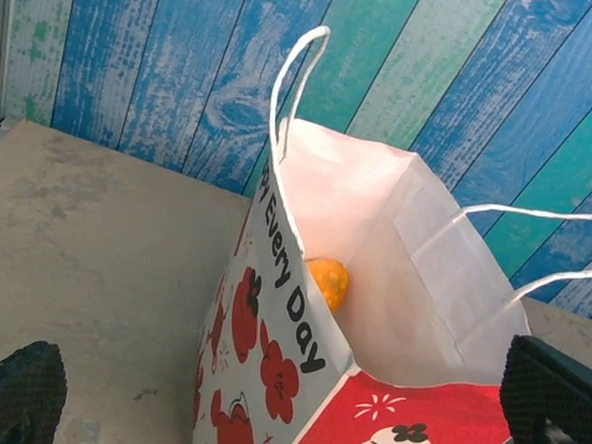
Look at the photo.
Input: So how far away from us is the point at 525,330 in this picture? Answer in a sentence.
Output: The range from the camera to the point at 525,330 is 27.0 centimeters.
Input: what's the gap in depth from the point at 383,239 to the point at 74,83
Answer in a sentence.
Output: Seen from the camera, the point at 74,83 lies further off than the point at 383,239 by about 21.7 centimeters.
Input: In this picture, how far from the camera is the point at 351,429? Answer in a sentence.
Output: From the lens, the point at 351,429 is about 23.4 centimeters away.
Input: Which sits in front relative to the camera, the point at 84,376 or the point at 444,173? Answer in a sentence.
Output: Of the point at 84,376 and the point at 444,173, the lower depth value goes to the point at 84,376.
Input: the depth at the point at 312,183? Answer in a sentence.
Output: The point at 312,183 is at a depth of 38.0 centimeters.
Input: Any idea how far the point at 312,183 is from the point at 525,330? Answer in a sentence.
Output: From the point at 312,183 to the point at 525,330 it is 18.1 centimeters.
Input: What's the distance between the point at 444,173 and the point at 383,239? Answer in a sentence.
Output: From the point at 444,173 to the point at 383,239 it is 35.2 centimeters.
